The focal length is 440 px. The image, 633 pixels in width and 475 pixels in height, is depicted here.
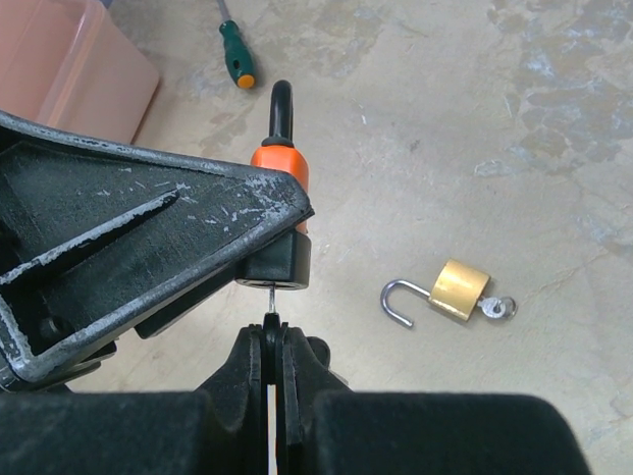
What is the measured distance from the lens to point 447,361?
0.33 metres

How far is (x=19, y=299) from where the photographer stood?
10.0cm

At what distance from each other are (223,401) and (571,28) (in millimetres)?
394

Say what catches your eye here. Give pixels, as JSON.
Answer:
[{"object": "thin silver key", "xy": [272, 298]}]

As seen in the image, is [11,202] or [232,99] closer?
[11,202]

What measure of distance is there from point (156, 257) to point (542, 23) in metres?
0.37

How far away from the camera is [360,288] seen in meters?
0.36

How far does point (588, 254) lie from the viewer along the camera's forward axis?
0.31 m

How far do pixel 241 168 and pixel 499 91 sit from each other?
0.31 meters

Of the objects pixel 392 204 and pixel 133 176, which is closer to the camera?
pixel 133 176

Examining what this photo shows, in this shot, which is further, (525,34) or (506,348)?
(525,34)

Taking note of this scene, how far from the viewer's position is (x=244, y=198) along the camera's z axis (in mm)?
119

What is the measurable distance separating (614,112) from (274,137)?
0.975 feet

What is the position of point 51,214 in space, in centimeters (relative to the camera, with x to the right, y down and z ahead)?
(-7.1, -0.6, 11.3)

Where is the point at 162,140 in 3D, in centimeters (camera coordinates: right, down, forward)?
(-17.2, -10.9, 48.2)

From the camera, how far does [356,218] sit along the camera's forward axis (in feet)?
1.24

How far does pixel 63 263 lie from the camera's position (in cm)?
10.7

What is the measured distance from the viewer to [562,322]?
0.31 metres
